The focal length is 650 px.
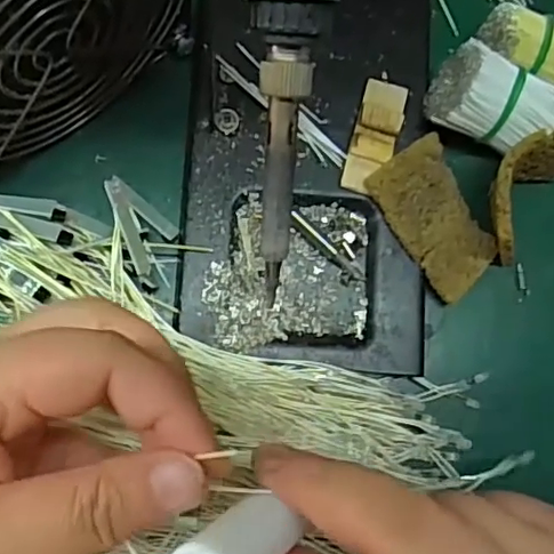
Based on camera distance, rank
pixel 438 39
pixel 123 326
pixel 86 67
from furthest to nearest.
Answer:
pixel 438 39
pixel 86 67
pixel 123 326

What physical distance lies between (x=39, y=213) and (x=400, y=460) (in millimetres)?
171

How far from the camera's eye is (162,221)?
27.2cm

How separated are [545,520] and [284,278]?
13.5 centimetres

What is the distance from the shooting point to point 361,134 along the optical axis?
0.905ft

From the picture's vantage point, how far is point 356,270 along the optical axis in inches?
10.73

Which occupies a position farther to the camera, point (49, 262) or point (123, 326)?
point (49, 262)

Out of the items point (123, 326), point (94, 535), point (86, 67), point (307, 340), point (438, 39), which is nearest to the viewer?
point (94, 535)

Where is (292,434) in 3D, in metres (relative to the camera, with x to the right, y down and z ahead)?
(0.006, 0.060, 0.251)

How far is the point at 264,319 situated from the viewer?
26.4 centimetres

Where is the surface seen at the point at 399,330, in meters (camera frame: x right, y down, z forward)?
(0.050, 0.022, 0.270)

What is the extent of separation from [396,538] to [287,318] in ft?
0.40

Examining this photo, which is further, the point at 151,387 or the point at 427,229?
the point at 427,229

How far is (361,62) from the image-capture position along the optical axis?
0.29 metres

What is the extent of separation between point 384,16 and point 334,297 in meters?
0.13

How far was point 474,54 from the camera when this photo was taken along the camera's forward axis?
266 millimetres

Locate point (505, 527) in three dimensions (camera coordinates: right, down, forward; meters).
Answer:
(0.056, 0.061, 0.163)

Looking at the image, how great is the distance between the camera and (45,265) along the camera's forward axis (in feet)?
0.79

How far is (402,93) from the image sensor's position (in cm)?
28.3

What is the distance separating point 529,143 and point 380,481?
15.9cm

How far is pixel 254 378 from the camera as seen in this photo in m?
0.25

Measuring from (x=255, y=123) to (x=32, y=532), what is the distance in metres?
0.18
